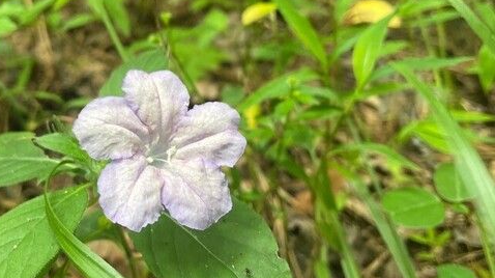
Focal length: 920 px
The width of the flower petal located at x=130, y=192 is 0.7 inches.
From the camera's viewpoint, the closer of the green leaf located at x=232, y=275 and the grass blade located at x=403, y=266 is the green leaf.
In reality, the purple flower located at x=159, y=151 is 1.6 inches wide.
